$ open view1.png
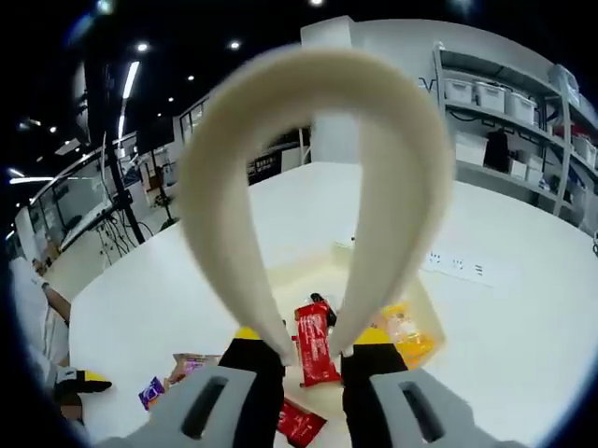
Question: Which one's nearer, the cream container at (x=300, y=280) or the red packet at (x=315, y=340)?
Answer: The red packet is the nearer one.

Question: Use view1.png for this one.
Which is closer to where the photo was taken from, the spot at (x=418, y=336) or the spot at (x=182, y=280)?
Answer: It's the spot at (x=418, y=336).

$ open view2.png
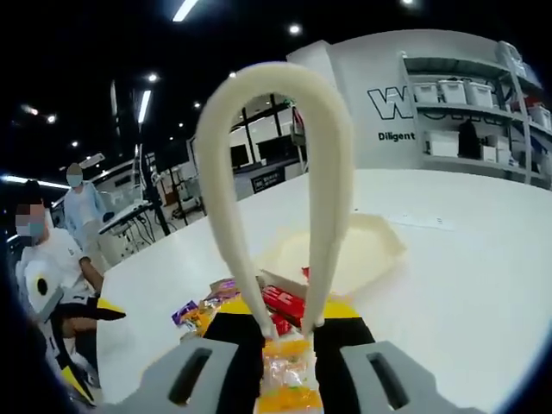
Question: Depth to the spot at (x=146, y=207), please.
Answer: The depth is 23.9 inches.

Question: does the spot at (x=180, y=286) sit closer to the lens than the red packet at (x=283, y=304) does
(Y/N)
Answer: N

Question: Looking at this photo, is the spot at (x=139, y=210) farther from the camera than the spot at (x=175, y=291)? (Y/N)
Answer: Y

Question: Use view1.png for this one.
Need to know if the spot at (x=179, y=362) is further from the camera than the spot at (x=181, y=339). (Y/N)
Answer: N

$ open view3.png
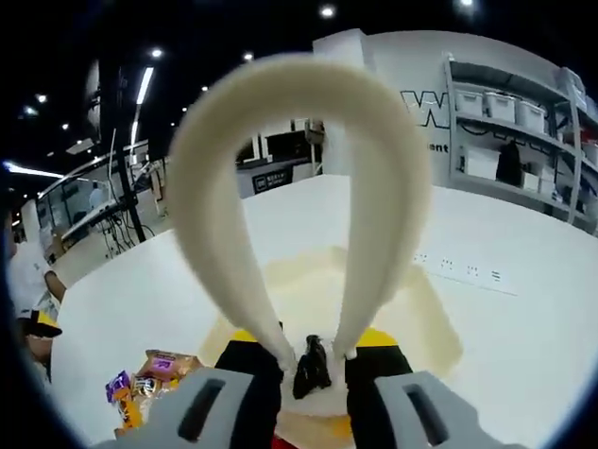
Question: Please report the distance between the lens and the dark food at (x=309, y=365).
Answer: The dark food at (x=309, y=365) sits about 4.2 inches away.

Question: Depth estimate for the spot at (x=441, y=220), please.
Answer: Around 14.2 inches.

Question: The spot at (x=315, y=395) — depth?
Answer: The depth is 3.9 inches.

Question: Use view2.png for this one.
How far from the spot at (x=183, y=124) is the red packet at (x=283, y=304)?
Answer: My estimate is 191.2 inches.

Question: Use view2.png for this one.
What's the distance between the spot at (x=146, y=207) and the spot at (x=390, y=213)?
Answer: Looks like 34.2 inches.

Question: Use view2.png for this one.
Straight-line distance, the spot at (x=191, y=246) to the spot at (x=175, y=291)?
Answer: About 7.1 inches.

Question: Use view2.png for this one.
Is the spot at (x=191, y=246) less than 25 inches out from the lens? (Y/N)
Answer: Y

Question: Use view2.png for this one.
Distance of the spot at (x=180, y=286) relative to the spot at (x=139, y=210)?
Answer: roughly 21.0 inches

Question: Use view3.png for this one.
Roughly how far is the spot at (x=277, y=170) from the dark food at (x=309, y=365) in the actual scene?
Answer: Roughly 87.6 inches in a straight line.

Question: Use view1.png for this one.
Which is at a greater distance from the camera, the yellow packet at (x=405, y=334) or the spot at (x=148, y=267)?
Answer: The spot at (x=148, y=267), I'd say.

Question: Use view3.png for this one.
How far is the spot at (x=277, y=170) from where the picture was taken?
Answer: About 86.6 inches from the camera.

